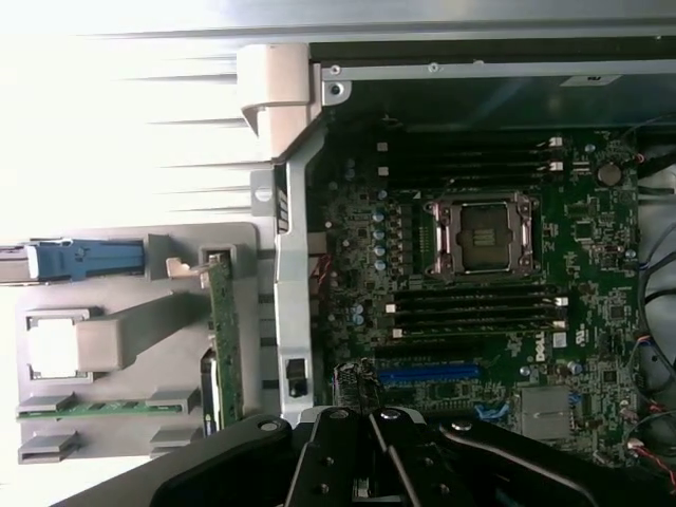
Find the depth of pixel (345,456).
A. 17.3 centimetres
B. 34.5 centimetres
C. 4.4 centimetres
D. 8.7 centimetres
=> D. 8.7 centimetres
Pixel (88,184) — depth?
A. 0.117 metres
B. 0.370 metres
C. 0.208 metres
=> B. 0.370 metres
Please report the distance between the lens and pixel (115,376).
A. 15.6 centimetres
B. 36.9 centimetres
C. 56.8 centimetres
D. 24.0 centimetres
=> B. 36.9 centimetres
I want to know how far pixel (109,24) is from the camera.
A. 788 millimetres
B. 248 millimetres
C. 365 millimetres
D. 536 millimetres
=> C. 365 millimetres
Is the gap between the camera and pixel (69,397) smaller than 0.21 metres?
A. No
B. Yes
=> A. No
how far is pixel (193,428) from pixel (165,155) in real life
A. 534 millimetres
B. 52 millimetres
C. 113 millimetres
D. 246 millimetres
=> D. 246 millimetres
